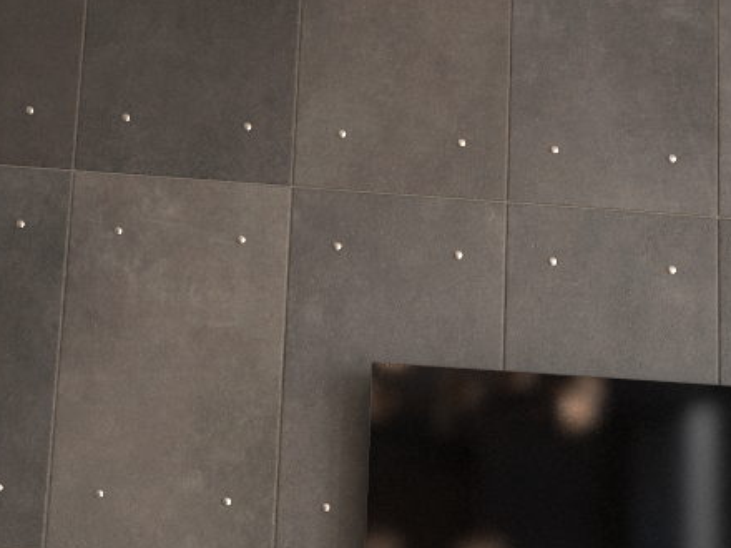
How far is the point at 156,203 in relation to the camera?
3.90 metres

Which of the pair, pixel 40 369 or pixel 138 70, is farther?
pixel 138 70

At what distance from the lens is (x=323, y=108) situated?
404cm

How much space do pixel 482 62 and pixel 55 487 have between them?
5.40 feet

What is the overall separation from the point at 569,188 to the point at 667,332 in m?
0.47

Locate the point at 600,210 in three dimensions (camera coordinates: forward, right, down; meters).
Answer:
(4.08, 0.63, -0.17)

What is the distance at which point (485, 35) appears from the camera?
13.7 feet

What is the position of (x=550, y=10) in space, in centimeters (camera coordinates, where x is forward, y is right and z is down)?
(422, 51, -73)

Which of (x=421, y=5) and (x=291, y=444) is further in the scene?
(x=421, y=5)

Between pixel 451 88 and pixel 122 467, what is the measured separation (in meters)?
1.37

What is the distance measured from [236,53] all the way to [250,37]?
62mm

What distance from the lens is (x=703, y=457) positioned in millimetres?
3853

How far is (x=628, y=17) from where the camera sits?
424 centimetres

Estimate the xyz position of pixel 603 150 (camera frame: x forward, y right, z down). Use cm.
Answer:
(413, 65, -33)

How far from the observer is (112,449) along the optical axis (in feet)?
12.2

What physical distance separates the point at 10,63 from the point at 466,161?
1.26m

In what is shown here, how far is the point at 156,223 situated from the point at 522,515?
1.22m

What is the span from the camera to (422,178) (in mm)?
4032

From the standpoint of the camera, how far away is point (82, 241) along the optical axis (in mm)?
3847

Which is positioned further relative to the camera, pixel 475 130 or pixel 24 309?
pixel 475 130

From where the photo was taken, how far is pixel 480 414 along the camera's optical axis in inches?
149
